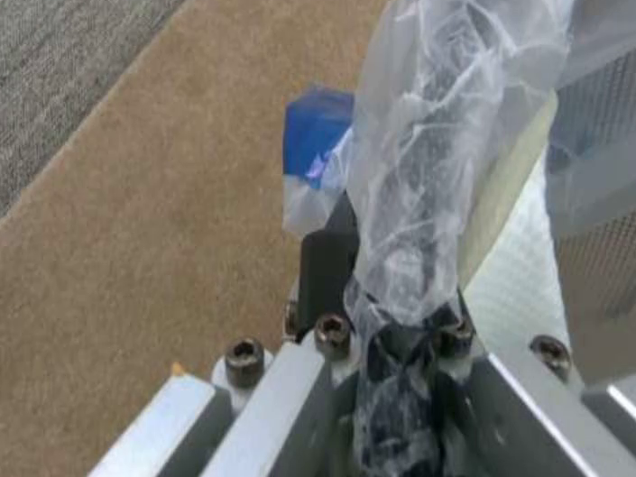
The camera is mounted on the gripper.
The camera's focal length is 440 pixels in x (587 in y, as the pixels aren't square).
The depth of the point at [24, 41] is 51.9 cm.
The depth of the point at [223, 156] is 52.4 cm.
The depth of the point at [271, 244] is 49.8 cm.
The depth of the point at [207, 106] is 54.4 cm.
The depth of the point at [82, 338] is 42.0 cm.
